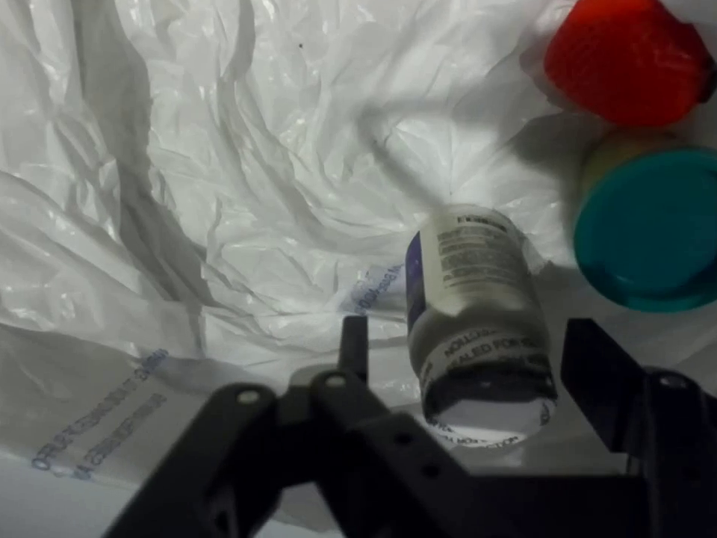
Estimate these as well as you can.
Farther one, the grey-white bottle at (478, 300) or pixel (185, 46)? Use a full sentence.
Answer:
Seen from the camera, of the grey-white bottle at (478, 300) and pixel (185, 46) the further one is pixel (185, 46).
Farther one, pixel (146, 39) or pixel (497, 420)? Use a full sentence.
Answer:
Seen from the camera, of pixel (146, 39) and pixel (497, 420) the further one is pixel (146, 39).
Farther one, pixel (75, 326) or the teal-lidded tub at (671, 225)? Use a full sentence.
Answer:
Seen from the camera, of pixel (75, 326) and the teal-lidded tub at (671, 225) the further one is pixel (75, 326).
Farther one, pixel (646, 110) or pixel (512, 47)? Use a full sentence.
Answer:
Seen from the camera, of pixel (646, 110) and pixel (512, 47) the further one is pixel (512, 47).
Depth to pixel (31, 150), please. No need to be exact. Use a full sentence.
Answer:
In this image, the depth of pixel (31, 150) is roughly 8 inches.
